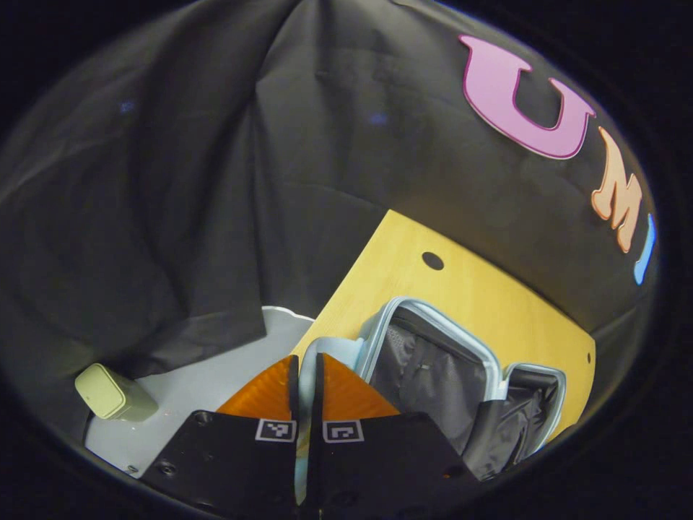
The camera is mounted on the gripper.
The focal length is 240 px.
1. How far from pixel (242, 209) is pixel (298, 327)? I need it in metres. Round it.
0.65 metres.
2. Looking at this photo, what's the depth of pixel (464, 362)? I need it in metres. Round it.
0.24 metres.
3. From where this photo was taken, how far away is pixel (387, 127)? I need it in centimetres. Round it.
41 centimetres.
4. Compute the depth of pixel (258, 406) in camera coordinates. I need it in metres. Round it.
0.08 metres.
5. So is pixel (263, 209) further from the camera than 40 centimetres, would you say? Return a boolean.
True
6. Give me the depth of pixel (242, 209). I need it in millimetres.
491 millimetres.
